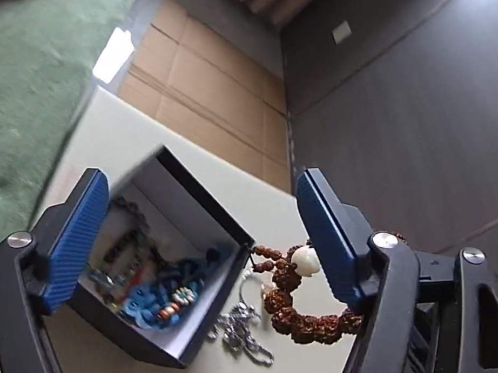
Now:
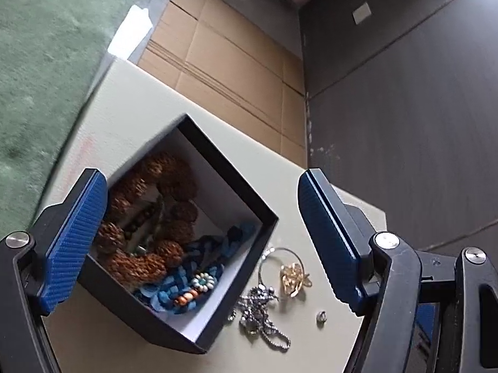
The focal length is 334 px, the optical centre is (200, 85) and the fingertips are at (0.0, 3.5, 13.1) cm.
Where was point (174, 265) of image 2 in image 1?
[155, 284]
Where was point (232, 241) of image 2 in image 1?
[211, 261]
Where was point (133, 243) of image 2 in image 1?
[116, 266]
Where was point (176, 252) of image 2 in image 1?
[157, 272]
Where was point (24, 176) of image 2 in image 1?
[13, 205]
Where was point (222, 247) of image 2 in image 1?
[201, 268]
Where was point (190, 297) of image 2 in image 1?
[172, 310]
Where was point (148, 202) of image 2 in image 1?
[129, 227]
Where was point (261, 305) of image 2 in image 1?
[243, 322]
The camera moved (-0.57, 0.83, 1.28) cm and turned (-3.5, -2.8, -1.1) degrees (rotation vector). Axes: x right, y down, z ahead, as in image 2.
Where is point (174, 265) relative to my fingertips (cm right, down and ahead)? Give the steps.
In image 1: (155, 284)
Lens distortion: too large to triangulate
Estimated depth ≈ 19.3 cm
Right of the camera ≈ -1.7 cm
Down from the camera ≈ 11.6 cm
Offset = (right, down, depth) - fingertips = (-1.7, 11.6, 19.3) - (0.0, 3.5, 13.1) = (-1.7, 8.1, 6.2) cm
If I closed now, would that point be between the fingertips? no
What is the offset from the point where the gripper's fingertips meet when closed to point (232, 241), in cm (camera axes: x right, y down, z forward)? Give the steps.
In image 1: (211, 261)
Lens distortion: too large to triangulate
Estimated depth ≈ 22.1 cm
Right of the camera ≈ 2.3 cm
Down from the camera ≈ 11.2 cm
Offset = (right, down, depth) - fingertips = (2.3, 11.2, 22.1) - (0.0, 3.5, 13.1) = (2.3, 7.7, 9.0) cm
If I closed now, would that point be between the fingertips? no
